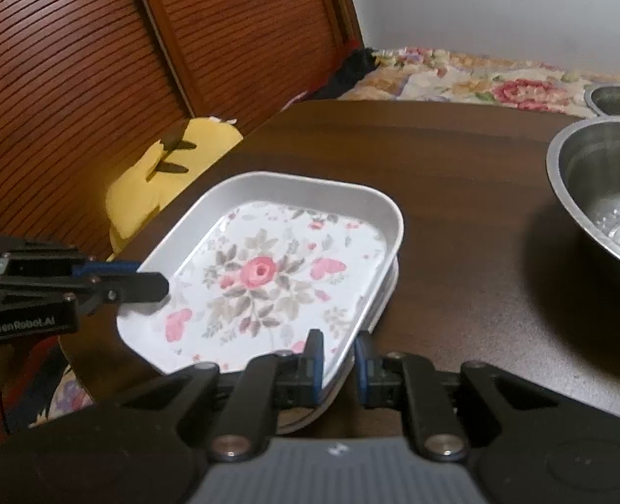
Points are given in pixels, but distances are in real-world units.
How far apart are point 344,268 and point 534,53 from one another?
219.8cm

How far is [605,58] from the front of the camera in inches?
50.62

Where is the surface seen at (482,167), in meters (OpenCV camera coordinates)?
(0.155, -0.077, 0.298)

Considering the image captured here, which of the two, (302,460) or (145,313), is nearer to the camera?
(302,460)

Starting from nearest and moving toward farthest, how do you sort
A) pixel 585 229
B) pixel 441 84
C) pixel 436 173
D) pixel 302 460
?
1. pixel 302 460
2. pixel 585 229
3. pixel 436 173
4. pixel 441 84

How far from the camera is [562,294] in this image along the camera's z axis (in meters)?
0.187

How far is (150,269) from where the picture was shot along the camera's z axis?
213mm

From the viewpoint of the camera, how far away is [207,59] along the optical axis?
2.945ft

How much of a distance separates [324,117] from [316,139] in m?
0.066

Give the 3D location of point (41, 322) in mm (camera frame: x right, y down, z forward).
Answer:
(-134, 34, 142)

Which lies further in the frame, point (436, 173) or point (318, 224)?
point (436, 173)

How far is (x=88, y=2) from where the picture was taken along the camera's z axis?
600 millimetres

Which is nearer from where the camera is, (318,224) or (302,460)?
(302,460)

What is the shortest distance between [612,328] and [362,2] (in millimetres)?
2538

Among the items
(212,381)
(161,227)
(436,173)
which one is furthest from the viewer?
(161,227)

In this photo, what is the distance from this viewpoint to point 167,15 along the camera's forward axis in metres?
0.752

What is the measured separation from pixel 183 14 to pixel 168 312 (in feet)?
3.032

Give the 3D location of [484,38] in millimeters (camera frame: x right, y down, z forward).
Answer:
(1009, -1281, 1709)

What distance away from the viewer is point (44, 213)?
0.688 m

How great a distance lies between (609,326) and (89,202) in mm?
971

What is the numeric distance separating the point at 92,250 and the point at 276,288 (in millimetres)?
818

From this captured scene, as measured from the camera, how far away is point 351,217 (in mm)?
212

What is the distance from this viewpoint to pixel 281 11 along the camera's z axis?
1035 millimetres
